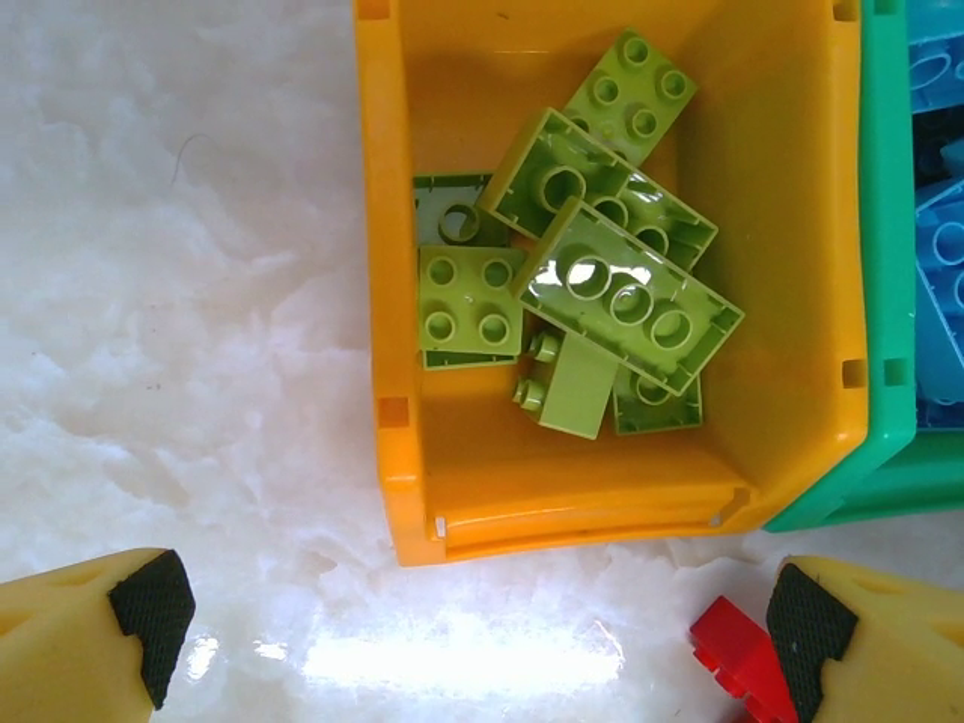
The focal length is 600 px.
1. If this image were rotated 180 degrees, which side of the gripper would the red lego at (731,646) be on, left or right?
left
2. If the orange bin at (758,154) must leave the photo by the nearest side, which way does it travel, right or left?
right
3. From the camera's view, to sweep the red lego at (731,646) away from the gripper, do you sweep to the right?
yes
